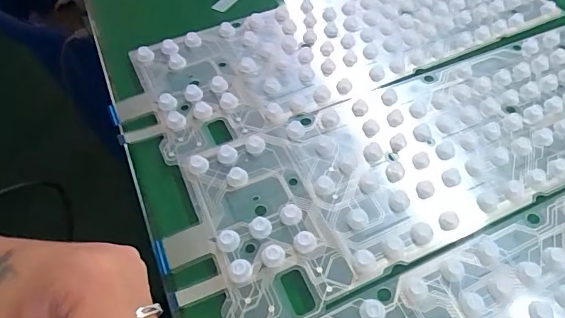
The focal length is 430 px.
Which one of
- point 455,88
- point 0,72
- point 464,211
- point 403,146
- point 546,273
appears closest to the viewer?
point 546,273

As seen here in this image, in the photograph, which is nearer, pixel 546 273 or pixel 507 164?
pixel 546 273

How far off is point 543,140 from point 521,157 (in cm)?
2.2

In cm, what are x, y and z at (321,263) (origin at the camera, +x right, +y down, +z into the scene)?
(2.1, 5.5, 22.5)

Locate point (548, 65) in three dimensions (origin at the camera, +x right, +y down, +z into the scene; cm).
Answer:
(20.0, -7.0, 30.4)

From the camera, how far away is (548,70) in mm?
302

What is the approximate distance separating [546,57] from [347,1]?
0.536 feet

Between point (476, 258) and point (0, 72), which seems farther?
point (0, 72)

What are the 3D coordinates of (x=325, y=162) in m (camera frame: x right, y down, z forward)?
(0.028, 0.002, 0.262)

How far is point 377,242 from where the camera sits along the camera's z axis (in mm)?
228

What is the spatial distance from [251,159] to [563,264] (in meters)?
0.18

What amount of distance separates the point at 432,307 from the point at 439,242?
36 mm

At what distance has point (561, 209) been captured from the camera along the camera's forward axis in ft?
0.77

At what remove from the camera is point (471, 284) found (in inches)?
8.31

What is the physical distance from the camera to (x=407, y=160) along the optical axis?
0.856 feet

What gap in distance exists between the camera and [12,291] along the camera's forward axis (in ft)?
0.51

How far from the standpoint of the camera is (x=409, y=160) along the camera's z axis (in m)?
0.26

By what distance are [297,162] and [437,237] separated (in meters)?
0.09

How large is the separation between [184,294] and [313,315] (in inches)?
2.57

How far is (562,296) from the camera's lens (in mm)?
206

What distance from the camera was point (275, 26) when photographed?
341mm

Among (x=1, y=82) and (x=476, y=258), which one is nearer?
(x=476, y=258)

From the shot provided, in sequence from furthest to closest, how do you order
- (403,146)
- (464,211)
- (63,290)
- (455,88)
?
1. (455,88)
2. (403,146)
3. (464,211)
4. (63,290)
